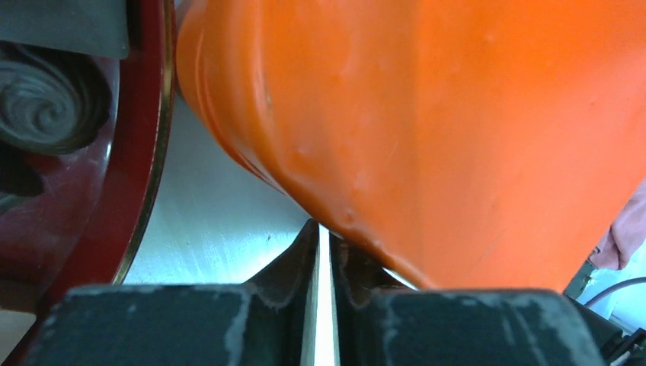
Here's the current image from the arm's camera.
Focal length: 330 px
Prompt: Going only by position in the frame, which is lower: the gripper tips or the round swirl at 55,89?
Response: the gripper tips

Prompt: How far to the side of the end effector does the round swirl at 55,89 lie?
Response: 6.0 centimetres to the left

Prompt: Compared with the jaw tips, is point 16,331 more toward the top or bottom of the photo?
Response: bottom

